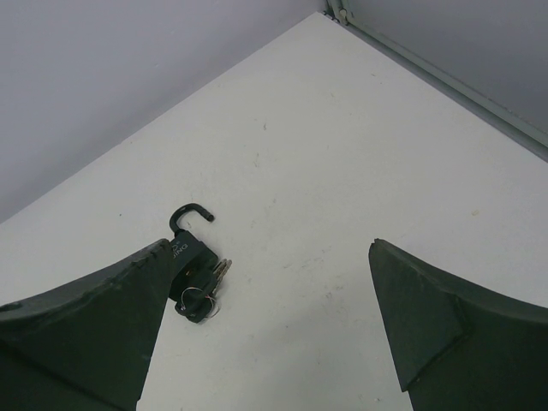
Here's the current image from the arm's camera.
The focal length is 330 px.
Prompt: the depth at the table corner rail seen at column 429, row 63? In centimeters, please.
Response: 40

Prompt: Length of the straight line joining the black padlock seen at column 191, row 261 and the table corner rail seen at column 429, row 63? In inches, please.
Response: 14

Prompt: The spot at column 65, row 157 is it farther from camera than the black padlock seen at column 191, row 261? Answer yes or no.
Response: Yes

